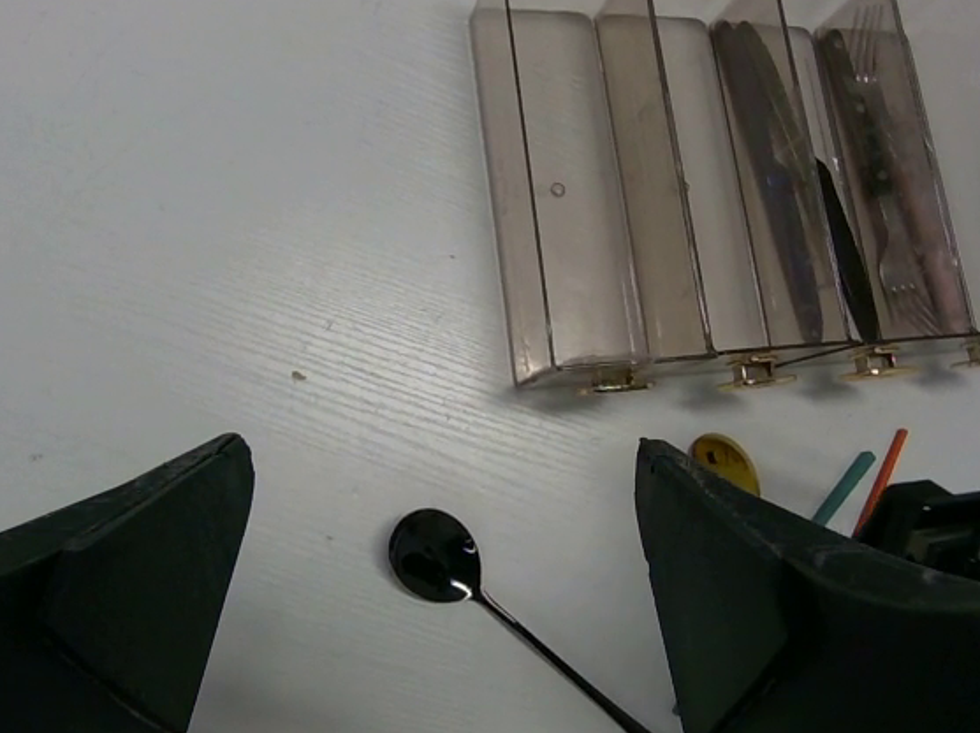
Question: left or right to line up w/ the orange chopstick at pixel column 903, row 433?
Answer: Right

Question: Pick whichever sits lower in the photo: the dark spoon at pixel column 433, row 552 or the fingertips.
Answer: The dark spoon at pixel column 433, row 552

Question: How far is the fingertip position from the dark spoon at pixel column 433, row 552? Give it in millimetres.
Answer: 188 mm

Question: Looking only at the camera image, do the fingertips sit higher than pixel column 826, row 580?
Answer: Yes

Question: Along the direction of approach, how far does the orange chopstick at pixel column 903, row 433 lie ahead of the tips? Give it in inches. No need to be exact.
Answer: 6 in

